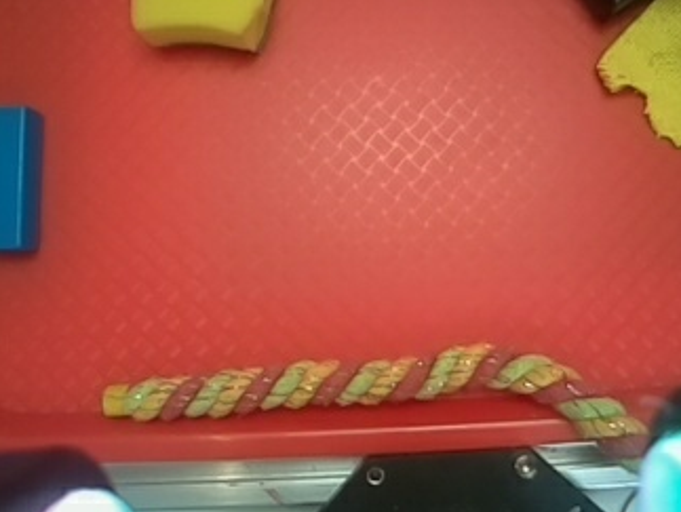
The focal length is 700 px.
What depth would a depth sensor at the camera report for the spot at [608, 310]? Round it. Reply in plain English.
I'd estimate 12 inches.
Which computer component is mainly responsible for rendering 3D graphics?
the graphics card (GPU)
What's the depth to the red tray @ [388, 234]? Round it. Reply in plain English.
12 inches, roughly.
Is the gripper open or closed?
open
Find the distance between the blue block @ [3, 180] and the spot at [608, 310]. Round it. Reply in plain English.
About 11 inches, straight-line.
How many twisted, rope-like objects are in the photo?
one
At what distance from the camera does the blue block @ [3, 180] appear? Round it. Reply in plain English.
Maybe 12 inches.
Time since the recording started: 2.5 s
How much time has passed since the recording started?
2.5 s
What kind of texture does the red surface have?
a woven, crisscross texture
